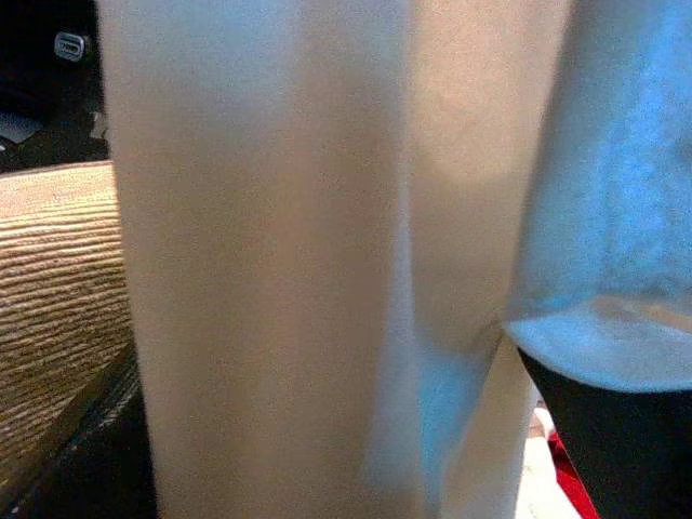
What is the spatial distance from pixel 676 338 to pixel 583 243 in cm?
1.8

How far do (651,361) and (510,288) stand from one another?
0.02 meters

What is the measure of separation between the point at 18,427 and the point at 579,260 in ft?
0.31

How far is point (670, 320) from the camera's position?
0.206 feet

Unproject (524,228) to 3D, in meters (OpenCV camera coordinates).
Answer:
(0.027, -0.005, 0.068)

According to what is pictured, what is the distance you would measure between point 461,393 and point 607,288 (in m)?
0.03

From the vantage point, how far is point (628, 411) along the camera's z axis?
0.179ft

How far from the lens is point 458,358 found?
7.4cm

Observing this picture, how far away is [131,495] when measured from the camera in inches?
2.43

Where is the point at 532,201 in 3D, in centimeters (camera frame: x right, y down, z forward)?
(2.8, -0.9, 6.8)

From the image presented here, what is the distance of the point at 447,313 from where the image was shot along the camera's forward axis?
72mm

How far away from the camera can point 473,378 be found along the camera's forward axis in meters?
0.08

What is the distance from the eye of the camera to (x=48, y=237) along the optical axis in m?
0.07

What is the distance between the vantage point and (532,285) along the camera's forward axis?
2.71 inches

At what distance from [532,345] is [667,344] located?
0.70 inches

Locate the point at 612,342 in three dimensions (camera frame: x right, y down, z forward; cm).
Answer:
(3.7, 1.2, 6.2)

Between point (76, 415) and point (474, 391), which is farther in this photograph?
point (474, 391)

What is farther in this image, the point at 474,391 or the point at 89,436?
the point at 474,391

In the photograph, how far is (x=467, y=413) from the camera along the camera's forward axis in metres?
0.08
